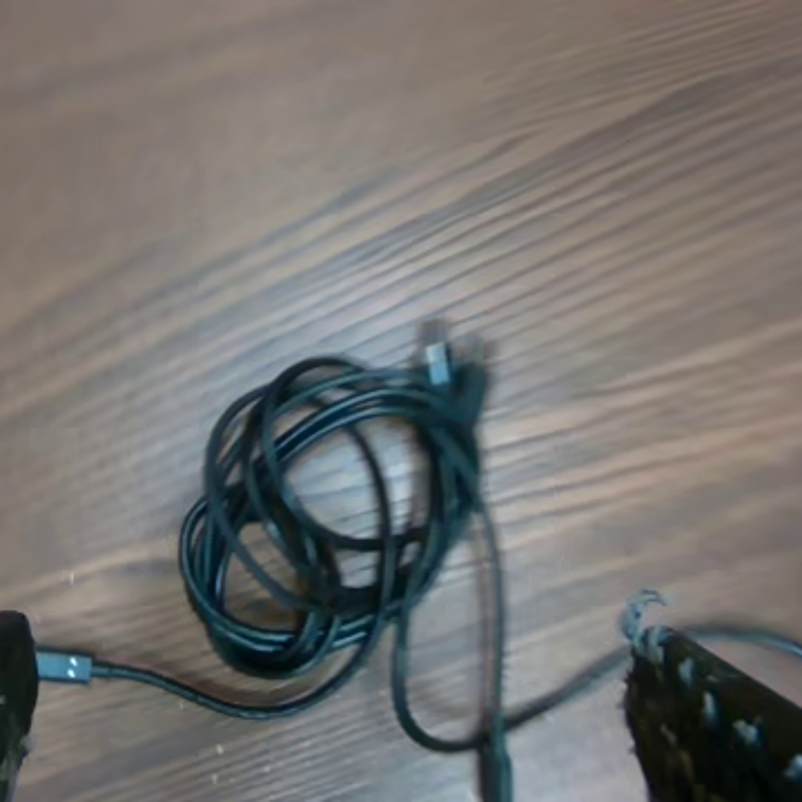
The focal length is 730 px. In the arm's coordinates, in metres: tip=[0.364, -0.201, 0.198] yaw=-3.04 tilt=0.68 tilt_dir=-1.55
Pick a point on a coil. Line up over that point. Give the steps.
Coil: pixel (321, 535)
Where the gripper would land: (309, 596)
Error right in the picture ≈ 0.004 m
Error up in the picture ≈ 0.023 m
Picture right, in the arm's axes = (cos(yaw), sin(yaw)) = (cos(-3.04), sin(-3.04)) = (-0.995, -0.101)
Picture up, in the arm's axes = (-sin(yaw), cos(yaw)) = (0.101, -0.995)
Move = error right · picture right + error up · picture up = 0.004 · (-0.995, -0.101) + 0.023 · (0.101, -0.995) = (-0.002, -0.023) m
Target = tip + move = (0.364, -0.201) + (-0.002, -0.023) = (0.362, -0.224) m
Length of the move = √((-0.002)² + (-0.023)²) = 0.023 m
Already lined up (within 0.02 m)? 0.023 ≥ 0.02, so no
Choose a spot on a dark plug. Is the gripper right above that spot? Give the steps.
Dark plug: pixel (466, 384)
Where the gripper would land: (309, 596)
Error right in the picture ≈ 0.063 m
Error up in the picture ≈ 0.084 m
Picture right, in the arm's axes = (cos(yaw), sin(yaw)) = (cos(-3.04), sin(-3.04)) = (-0.995, -0.101)
Picture up, in the arm's axes = (-sin(yaw), cos(yaw)) = (0.101, -0.995)
Move = error right · picture right + error up · picture up = 0.063 · (-0.995, -0.101) + 0.084 · (0.101, -0.995) = (-0.054, -0.090) m
Target = tip + move = (0.364, -0.201) + (-0.054, -0.090) = (0.310, -0.291) m
Length of the move = √((-0.054)² + (-0.090)²) = 0.105 m
Lined up (within 0.02 m)? 0.105 ≥ 0.02, so no
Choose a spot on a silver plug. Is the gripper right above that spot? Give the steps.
Silver plug: pixel (67, 667)
Where the gripper would land: (309, 596)
Error right in the picture ≈ -0.090 m
Error up in the picture ≈ -0.027 m
Picture right, in the arm's axes = (cos(yaw), sin(yaw)) = (cos(-3.04), sin(-3.04)) = (-0.995, -0.101)
Picture up, in the arm's axes = (-sin(yaw), cos(yaw)) = (0.101, -0.995)
Move = error right · picture right + error up · picture up = -0.090 · (-0.995, -0.101) + (-0.027) · (0.101, -0.995) = (0.087, 0.036) m
Target = tip + move = (0.364, -0.201) + (0.087, 0.036) = (0.451, -0.165) m
Length of the move = √(0.087² + 0.036²) = 0.094 m
Lined up (within 0.02 m)? 0.094 ≥ 0.02, so no
